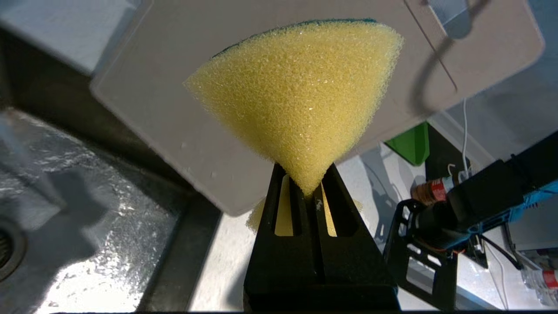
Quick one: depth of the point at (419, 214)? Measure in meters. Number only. 0.607
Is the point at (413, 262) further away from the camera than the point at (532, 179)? Yes.
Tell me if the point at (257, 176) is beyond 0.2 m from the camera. Yes.
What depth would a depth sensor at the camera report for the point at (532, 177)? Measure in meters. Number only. 0.413
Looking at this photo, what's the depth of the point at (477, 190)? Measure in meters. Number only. 0.488
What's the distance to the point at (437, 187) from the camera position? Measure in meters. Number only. 0.775
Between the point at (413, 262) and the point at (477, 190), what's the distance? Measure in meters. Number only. 0.203
